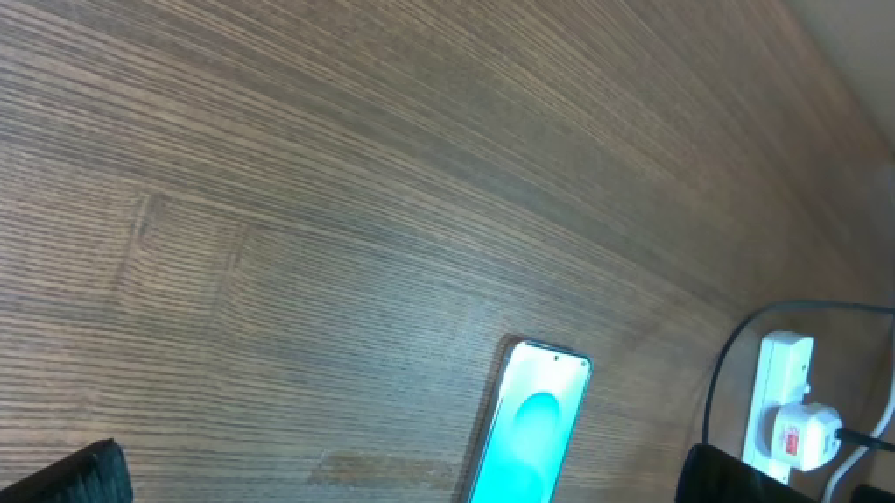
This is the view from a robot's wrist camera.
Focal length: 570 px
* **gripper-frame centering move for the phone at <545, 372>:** 76 mm right, 122 mm down.
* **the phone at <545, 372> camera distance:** 324 mm.
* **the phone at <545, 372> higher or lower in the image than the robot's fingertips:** Higher.
